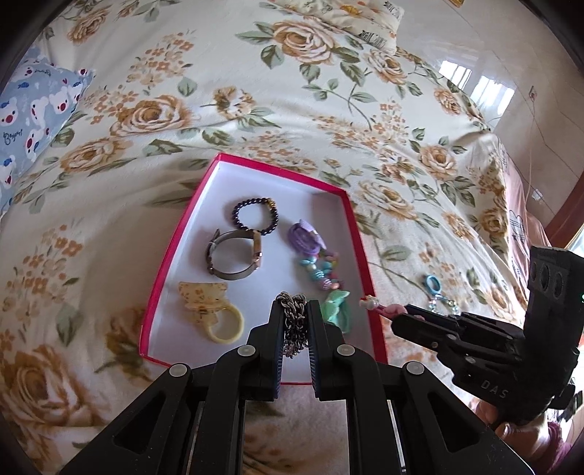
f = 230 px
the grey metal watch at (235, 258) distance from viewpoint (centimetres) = 23.3
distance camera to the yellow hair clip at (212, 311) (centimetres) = 17.2
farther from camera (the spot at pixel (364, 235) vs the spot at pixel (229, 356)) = spot at pixel (364, 235)
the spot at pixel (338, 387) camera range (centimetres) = 6.6
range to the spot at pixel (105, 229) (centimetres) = 20.5
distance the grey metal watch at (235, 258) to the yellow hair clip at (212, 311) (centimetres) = 7.4
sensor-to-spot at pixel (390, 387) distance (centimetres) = 6.4
